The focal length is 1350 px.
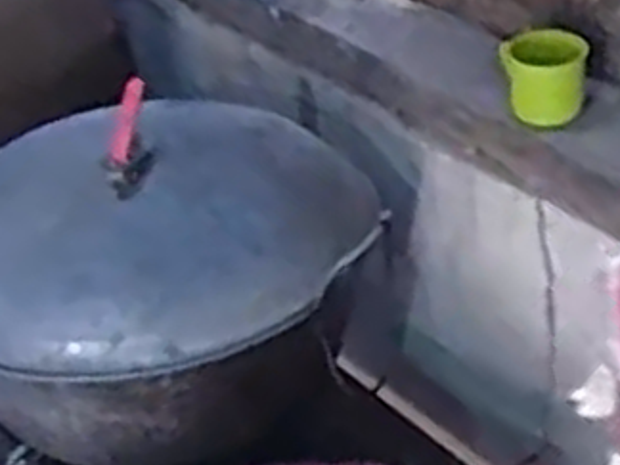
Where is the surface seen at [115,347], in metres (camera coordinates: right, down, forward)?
(-0.174, 0.103, 1.222)

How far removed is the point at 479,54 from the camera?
1444 mm

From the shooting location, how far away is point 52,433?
132.9 cm

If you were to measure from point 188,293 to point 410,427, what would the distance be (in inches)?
11.40

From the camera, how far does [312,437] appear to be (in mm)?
1400

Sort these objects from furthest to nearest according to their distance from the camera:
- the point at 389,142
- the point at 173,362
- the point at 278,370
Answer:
the point at 389,142
the point at 278,370
the point at 173,362

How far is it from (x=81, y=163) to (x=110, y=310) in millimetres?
178

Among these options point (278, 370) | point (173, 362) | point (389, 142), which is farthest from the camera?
point (389, 142)

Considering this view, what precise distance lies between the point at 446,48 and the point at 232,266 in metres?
0.382

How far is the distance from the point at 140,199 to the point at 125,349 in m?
0.165

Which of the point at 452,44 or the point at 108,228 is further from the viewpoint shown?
the point at 452,44

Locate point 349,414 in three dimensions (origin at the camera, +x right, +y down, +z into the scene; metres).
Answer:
(0.040, 0.187, 1.387)

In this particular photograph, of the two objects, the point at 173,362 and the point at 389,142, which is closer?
the point at 173,362

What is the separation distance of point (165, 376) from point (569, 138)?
0.467 m

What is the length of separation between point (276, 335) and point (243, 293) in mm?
52

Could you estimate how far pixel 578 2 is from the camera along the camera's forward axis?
54.32 inches

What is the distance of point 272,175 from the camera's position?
1.359 metres

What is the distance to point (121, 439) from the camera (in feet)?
4.303

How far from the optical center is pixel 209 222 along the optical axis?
1292mm

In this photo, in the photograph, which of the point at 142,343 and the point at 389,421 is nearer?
the point at 142,343

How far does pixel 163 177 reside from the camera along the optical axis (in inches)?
53.11

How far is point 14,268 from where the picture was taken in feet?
4.232

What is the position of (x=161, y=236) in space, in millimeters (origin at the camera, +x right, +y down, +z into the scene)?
(-140, 4, 1287)
